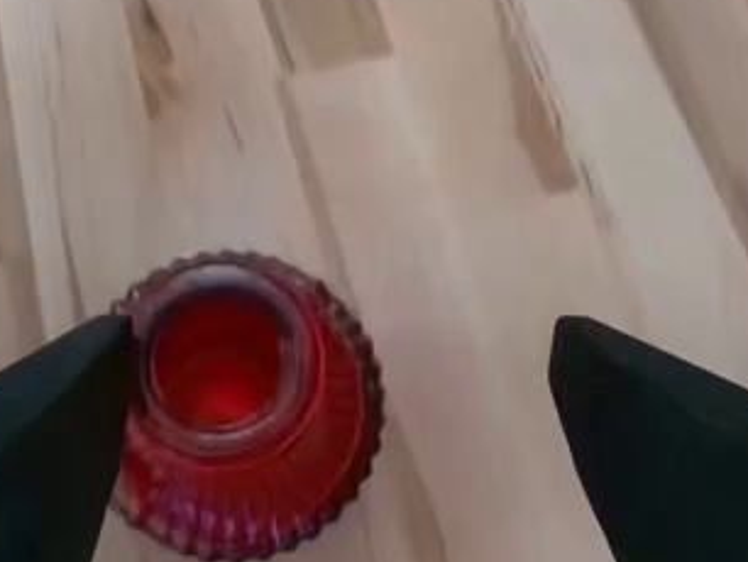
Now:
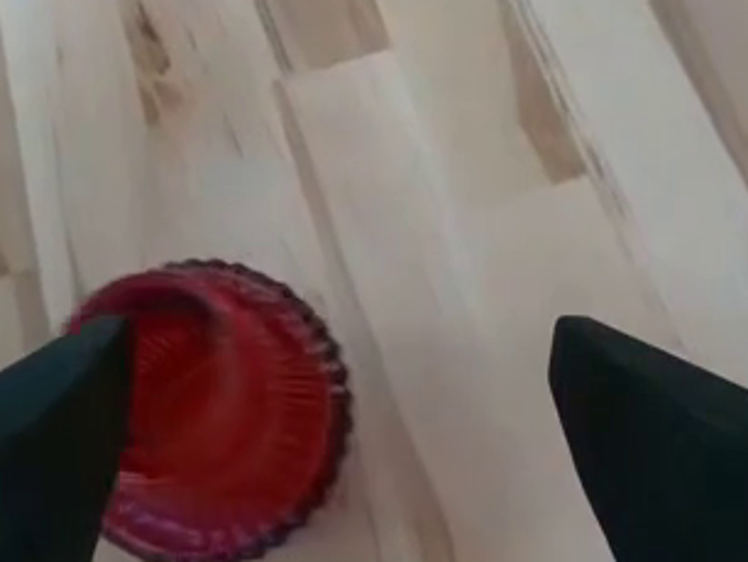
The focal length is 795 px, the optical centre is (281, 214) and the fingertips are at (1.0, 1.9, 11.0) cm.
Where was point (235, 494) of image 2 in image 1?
[266, 486]
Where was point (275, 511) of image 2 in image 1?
[307, 504]
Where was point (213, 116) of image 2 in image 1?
[216, 110]
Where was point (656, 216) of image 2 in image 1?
[642, 231]
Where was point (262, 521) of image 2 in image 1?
[295, 514]
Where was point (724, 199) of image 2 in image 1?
[705, 218]
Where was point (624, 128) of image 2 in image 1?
[614, 144]
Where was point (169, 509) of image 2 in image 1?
[201, 500]
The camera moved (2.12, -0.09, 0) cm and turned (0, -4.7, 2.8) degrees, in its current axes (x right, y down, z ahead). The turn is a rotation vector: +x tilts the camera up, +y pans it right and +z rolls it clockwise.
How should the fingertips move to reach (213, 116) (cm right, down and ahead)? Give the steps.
Match in image 1: (216, 110)
Lens distortion: small
Without the rotation = (216, 110) rotated by (0, 4.7, -2.8) degrees = (276, 112)
Parallax in x = 276 − 213 = 63 px
Pixels from centre = 276 − 281 = -5 px
Depth = (focal length × move right − pixels from centre × move ahead) ÷ parallax = (795 × 2.12 − (-5) × 0) ÷ 63 = (1685.4 − 0) ÷ 63 = 1685.4 ÷ 63 = 26.8 cm
Right of the camera = (x − centre x) × depth ÷ focal length = (213 − 281) × 26.8 ÷ 795 = -2.3 cm
Down from the camera = (y − centre y) × depth ÷ focal length = (116 − 214) × 26.8 ÷ 795 = -3.3 cm
Offset = (right, down, depth) − fingertips = (-2.3, -3.3, 26.8) − (1.0, 1.9, 11.0) = (-3.3, -5.2, 15.8) cm
Would the fingertips close on that exact spot? no
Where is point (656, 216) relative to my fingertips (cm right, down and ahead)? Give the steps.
Match in image 1: (642, 231)
Lens distortion: small
Without the rotation = (642, 231) rotated by (0, 4.7, -2.8) degrees = (724, 212)
Parallax in x = 724 − 656 = 68 px
Pixels from centre = 724 − 281 = 443 px
Depth = (focal length × move right − pixels from centre × move ahead) ÷ parallax = (795 × 2.12 − 443 × 0) ÷ 68 = (1685.4 − 0) ÷ 68 = 1685.4 ÷ 68 = 24.8 cm
Right of the camera = (x − centre x) × depth ÷ focal length = (656 − 281) × 24.8 ÷ 795 = 11.7 cm
Down from the camera = (y − centre y) × depth ÷ focal length = (216 − 214) × 24.8 ÷ 795 = 0.1 cm
Offset = (right, down, depth) − fingertips = (11.7, 0.1, 24.8) − (1.0, 1.9, 11.0) = (10.7, -1.8, 13.8) cm
Would the fingertips close on that exact spot? no
